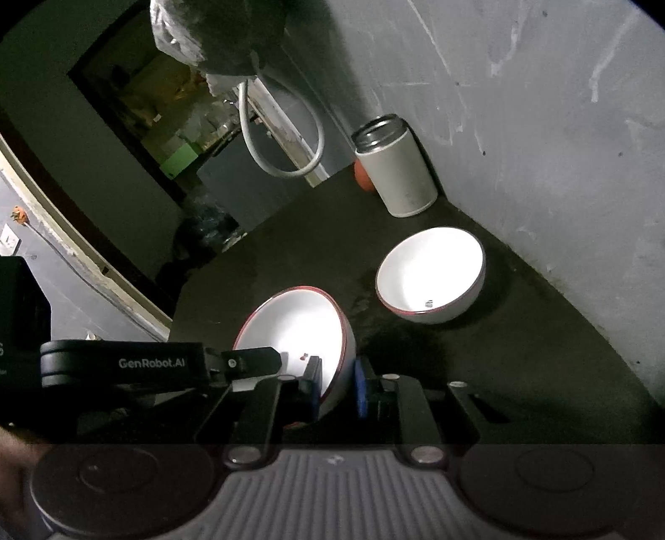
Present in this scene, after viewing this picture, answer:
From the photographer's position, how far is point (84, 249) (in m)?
0.766

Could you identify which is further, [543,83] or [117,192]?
[117,192]

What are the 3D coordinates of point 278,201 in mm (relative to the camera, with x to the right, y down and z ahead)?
(-214, -276, 1205)

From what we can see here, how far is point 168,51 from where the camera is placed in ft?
1.057

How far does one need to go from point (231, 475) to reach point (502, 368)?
0.611ft

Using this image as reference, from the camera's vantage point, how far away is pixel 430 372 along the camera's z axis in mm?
205

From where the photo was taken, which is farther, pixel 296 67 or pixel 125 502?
pixel 296 67

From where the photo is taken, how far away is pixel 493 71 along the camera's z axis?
4.90 inches

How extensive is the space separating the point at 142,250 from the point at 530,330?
195.6 centimetres

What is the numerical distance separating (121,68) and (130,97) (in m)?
0.248

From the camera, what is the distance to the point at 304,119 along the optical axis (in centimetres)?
71.7

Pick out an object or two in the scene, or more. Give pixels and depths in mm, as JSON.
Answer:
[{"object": "dark table", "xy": [521, 354], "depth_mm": 172}, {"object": "white canister", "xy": [396, 165], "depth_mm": 306}]

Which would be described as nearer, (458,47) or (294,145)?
(458,47)

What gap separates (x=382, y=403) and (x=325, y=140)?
748 millimetres

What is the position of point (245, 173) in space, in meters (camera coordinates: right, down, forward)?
(-0.332, -0.369, 1.106)

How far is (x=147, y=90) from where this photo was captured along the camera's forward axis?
1471 millimetres

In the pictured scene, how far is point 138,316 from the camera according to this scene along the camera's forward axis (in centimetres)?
90.9

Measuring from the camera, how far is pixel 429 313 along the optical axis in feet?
0.652
